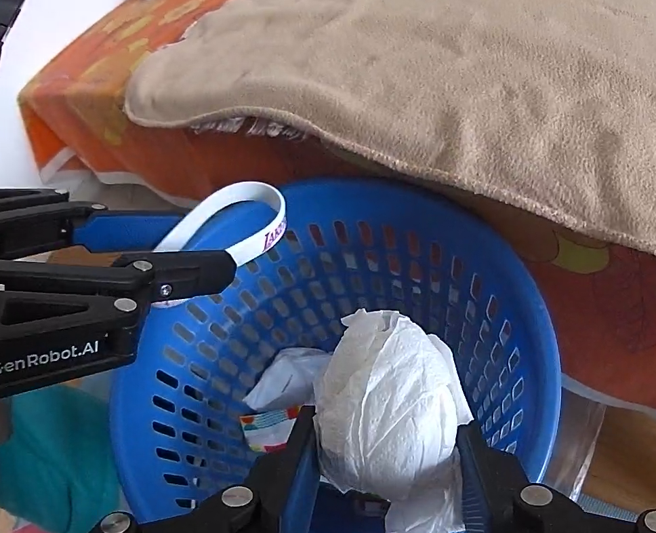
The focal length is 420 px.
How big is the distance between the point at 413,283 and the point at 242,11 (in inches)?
11.16

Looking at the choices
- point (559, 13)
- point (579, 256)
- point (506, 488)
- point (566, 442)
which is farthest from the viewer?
point (566, 442)

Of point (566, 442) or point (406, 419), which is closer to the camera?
point (406, 419)

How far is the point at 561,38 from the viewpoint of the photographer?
20.6 cm

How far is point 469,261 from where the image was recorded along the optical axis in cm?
22.9

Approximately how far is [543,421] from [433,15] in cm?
25.8

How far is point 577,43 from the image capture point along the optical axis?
0.201m

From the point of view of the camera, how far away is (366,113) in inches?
7.74

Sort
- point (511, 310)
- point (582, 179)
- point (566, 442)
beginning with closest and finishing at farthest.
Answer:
point (582, 179)
point (511, 310)
point (566, 442)

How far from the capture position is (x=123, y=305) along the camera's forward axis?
10.3cm

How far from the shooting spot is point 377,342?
0.111 metres

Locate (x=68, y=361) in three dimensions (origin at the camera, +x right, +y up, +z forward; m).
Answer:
(-0.066, -0.021, 0.089)

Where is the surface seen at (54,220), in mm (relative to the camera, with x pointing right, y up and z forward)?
(-117, 22, 149)

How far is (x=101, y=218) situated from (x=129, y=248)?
0.076 feet

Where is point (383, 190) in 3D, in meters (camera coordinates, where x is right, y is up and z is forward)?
(0.032, 0.044, 0.239)

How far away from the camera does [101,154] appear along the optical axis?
1.676 feet

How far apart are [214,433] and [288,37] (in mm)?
296

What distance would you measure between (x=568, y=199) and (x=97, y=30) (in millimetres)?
759

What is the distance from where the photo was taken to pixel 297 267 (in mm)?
311

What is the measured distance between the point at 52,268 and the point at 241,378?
25.0 cm

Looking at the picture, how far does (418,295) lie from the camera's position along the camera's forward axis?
0.314 meters

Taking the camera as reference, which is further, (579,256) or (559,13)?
(559,13)

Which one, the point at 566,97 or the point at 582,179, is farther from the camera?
the point at 566,97
